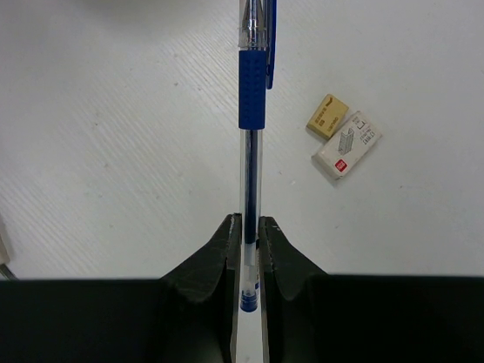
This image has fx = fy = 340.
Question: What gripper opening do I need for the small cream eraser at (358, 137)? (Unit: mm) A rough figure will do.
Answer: About 29 millimeters.

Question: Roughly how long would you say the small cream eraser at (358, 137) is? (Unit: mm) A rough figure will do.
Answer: About 55 millimeters.

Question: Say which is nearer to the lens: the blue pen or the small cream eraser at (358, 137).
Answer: The blue pen.

